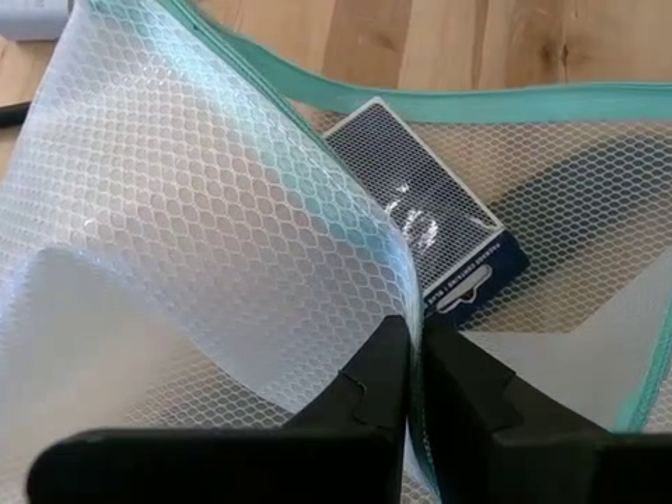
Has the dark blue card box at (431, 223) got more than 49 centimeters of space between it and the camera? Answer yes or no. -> no
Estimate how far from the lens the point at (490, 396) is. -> 6.5 centimeters
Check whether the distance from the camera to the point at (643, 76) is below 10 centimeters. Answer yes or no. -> no
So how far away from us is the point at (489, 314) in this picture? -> 20.9 centimeters
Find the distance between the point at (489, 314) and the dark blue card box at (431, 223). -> 5.1 centimeters
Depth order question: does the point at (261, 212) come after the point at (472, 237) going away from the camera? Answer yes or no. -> no
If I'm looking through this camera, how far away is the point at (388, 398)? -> 6.5 centimeters
